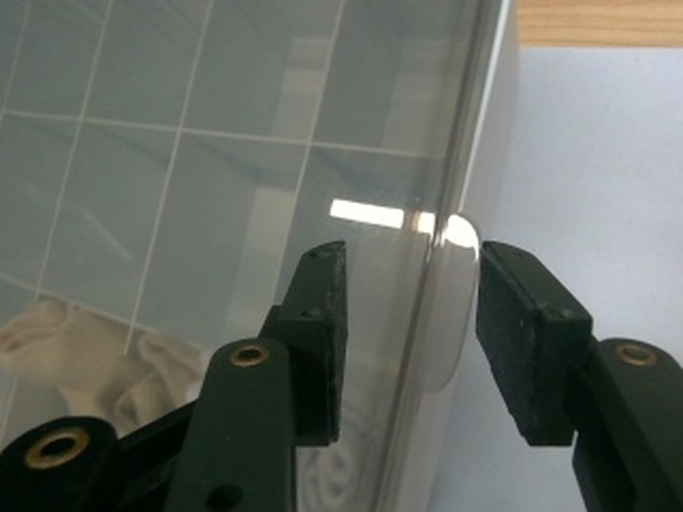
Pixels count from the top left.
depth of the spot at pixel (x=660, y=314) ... 155mm.
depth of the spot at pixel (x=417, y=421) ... 116mm.
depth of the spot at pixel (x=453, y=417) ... 182mm.
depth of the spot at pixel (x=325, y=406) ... 78mm.
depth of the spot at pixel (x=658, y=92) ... 164mm.
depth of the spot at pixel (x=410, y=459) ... 118mm.
